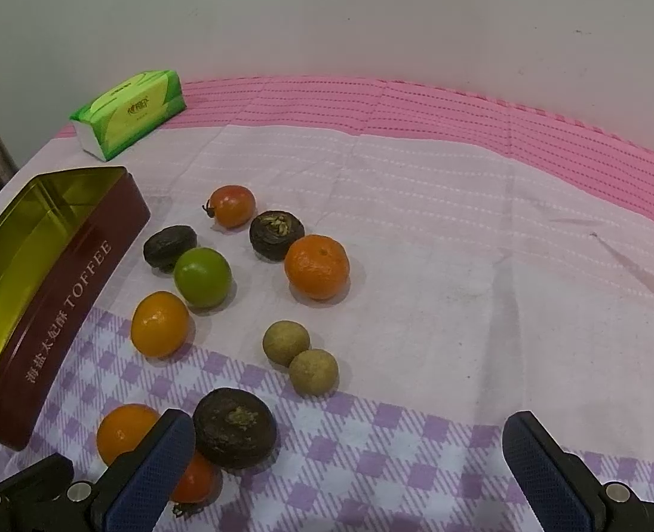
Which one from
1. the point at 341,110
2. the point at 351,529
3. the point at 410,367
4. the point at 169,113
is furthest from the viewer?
the point at 169,113

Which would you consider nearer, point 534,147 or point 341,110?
point 534,147

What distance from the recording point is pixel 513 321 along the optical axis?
207 millimetres

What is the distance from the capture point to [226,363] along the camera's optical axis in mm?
207

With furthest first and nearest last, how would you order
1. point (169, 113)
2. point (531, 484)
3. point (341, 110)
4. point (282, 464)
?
point (169, 113) → point (341, 110) → point (282, 464) → point (531, 484)

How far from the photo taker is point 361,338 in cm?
21.1

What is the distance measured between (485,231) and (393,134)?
0.151m

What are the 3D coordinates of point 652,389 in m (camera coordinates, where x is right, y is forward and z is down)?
(0.213, 0.161, 0.074)

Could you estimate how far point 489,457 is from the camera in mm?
157

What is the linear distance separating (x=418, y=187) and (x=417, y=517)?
242 mm

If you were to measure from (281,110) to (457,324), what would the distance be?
0.328 meters

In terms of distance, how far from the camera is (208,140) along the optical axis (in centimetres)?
38.1

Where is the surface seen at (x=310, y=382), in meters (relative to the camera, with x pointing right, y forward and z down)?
(-0.009, 0.180, 0.059)

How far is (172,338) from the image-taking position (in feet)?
0.671

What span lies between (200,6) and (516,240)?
0.516 meters

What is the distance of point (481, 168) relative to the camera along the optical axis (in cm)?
30.5

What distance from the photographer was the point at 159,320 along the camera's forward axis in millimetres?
199

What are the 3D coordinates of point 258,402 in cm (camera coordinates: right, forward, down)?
(-3.5, 17.3, 6.7)

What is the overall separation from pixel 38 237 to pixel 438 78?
0.505 m

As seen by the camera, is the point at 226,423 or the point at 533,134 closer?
the point at 226,423

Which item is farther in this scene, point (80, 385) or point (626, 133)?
point (626, 133)

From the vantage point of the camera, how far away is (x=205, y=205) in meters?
0.270

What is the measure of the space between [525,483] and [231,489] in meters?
0.142
